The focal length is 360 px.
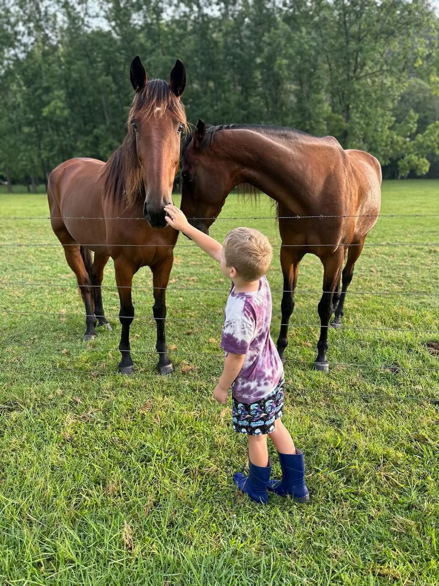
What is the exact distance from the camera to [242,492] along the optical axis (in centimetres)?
210

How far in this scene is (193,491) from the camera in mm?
2102

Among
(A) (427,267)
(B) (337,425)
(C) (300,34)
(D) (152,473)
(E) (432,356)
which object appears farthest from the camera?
(C) (300,34)

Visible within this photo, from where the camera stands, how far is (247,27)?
29.8 metres

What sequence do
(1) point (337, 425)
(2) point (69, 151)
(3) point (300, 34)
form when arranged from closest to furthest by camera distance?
(1) point (337, 425), (3) point (300, 34), (2) point (69, 151)

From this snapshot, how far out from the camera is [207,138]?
9.99 feet

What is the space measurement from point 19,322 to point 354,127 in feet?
97.8

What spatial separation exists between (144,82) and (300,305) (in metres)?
3.63

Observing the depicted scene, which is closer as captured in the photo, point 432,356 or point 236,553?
point 236,553

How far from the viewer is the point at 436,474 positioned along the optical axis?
2.20 meters

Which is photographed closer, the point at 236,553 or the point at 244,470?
the point at 236,553

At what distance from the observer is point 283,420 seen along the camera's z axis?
8.93 feet

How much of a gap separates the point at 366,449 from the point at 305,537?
0.82 meters

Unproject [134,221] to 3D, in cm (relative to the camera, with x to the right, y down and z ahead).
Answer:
(-72, -60, 305)

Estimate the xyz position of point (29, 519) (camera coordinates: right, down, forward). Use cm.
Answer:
(-102, 122, 194)

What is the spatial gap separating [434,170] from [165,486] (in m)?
50.3

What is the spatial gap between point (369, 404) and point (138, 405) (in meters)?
1.87

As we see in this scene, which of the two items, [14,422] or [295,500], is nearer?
[295,500]

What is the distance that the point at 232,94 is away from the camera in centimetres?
2966

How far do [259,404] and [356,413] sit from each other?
1.28 m

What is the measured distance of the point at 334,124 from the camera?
29.0 metres

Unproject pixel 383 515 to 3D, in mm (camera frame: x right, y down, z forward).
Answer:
(881, 1190, 1936)

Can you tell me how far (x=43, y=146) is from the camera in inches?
1326
